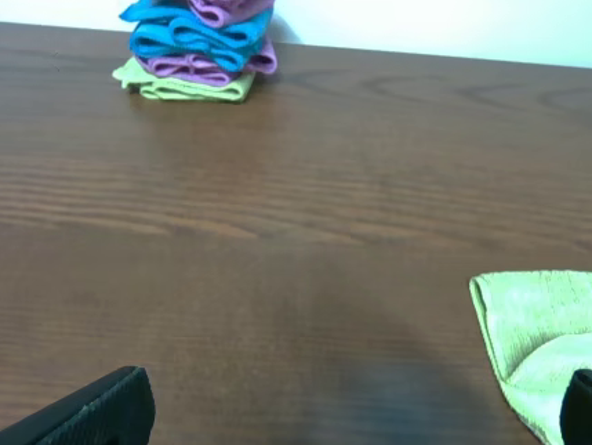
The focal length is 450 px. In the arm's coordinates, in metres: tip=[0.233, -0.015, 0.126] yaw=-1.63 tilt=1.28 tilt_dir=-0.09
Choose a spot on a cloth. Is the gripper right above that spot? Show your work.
Cloth: at (171, 89)
Where the gripper would land: below the image
Gap right in the image ≈ -0.168 m
Gap up in the image ≈ 0.368 m
Image right, in the arm's axes = (cos(yaw), sin(yaw)) = (cos(-1.63), sin(-1.63)) = (-0.059, -0.998)
Image up, in the arm's axes = (-sin(yaw), cos(yaw)) = (0.998, -0.059)
Move = gap right * image right + gap up * image up = -0.168 * (-0.059, -0.998) + 0.368 * (0.998, -0.059) = (0.377, 0.146) m
New position = tip + move = (0.233, -0.015) + (0.377, 0.146) = (0.610, 0.131) m
Length of the move = sqrt(0.377^2 + 0.146^2) = 0.404 m
Lined up (within 0.02 m)? 0.404 >= 0.02, so no
